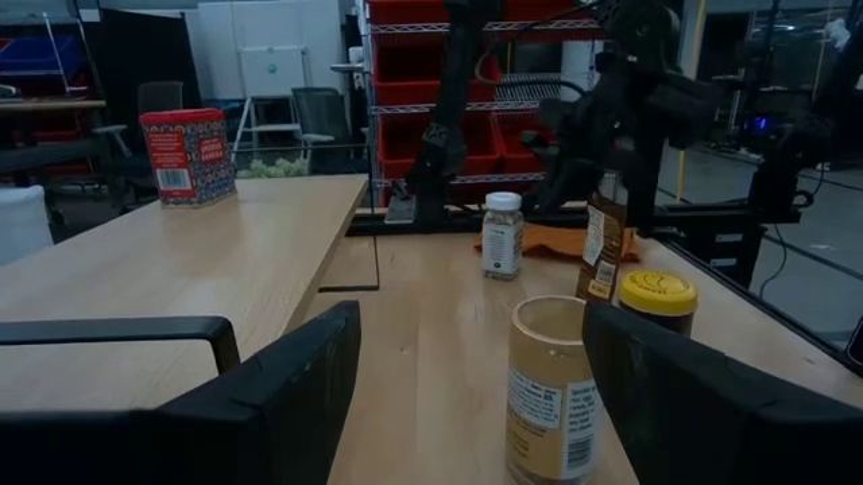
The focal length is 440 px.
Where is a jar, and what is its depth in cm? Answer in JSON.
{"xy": [504, 220], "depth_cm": 54.9}
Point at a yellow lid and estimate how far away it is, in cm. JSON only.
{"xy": [657, 294], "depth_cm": 29.1}
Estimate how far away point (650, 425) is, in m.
0.080
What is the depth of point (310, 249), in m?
0.277
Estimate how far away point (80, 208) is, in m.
3.615
